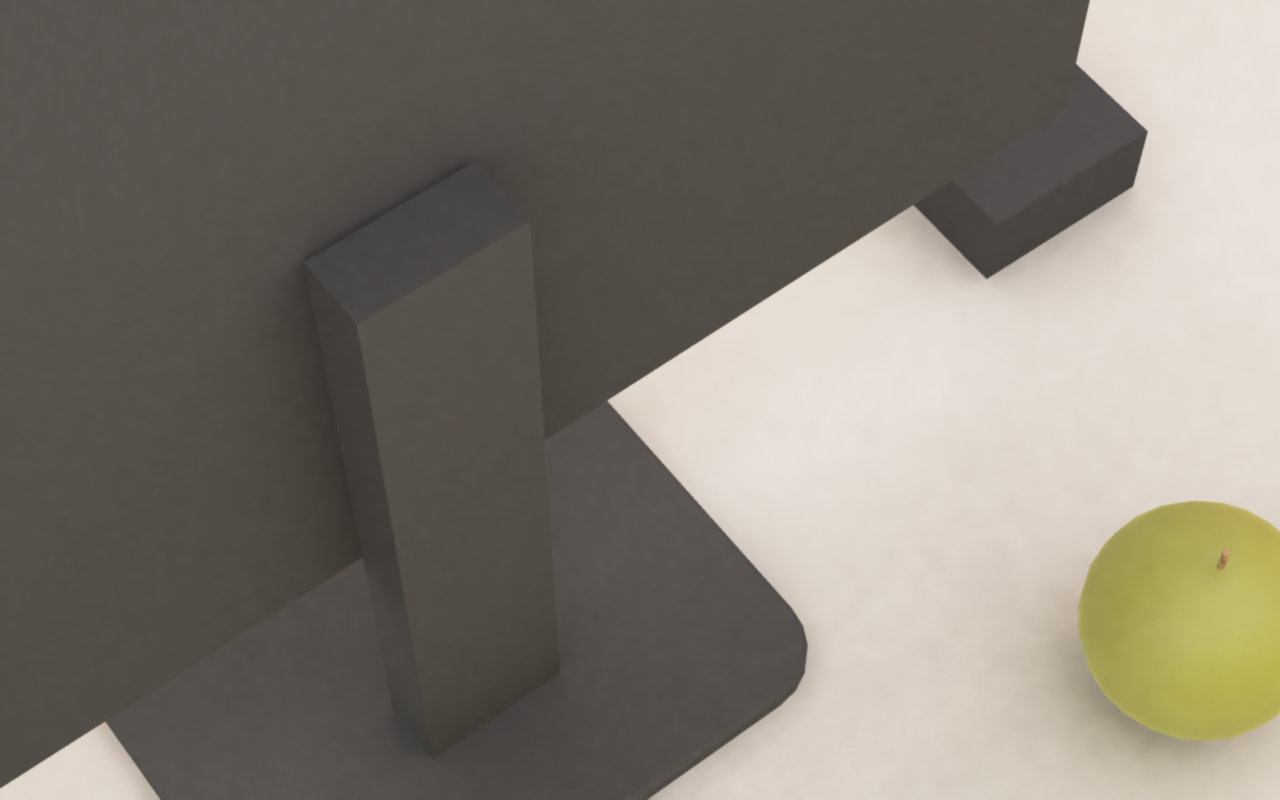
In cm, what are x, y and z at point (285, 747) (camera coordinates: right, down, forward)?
(-12.4, 12.1, 88.3)

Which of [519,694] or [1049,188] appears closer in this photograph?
[519,694]

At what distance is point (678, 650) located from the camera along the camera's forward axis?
90.2cm

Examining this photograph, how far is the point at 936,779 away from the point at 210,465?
309 millimetres

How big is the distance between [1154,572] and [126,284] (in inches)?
15.11

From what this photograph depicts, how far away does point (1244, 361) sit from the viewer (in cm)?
97.9

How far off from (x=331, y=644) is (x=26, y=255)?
0.337m

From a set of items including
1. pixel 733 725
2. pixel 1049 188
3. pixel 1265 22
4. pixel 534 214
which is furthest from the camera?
pixel 1265 22

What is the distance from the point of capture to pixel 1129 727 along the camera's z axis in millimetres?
897

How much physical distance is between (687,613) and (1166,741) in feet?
0.575

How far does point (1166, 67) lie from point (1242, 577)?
293mm

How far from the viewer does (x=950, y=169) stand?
2.866 feet

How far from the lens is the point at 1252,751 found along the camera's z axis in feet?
2.925

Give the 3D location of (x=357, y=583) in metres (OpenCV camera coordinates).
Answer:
(-0.102, 0.067, 0.917)

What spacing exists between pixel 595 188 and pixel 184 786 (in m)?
0.281

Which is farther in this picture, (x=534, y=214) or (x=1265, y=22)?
(x=1265, y=22)

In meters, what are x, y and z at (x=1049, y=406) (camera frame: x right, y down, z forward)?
(0.157, 0.002, 0.969)

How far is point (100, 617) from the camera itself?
0.726 meters

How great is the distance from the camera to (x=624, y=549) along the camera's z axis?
0.924m

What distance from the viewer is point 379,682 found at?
35.27 inches

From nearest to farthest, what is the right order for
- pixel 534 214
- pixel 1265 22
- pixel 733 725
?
pixel 534 214 < pixel 733 725 < pixel 1265 22

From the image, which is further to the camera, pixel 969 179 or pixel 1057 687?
pixel 969 179

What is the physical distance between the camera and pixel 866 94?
2.614ft
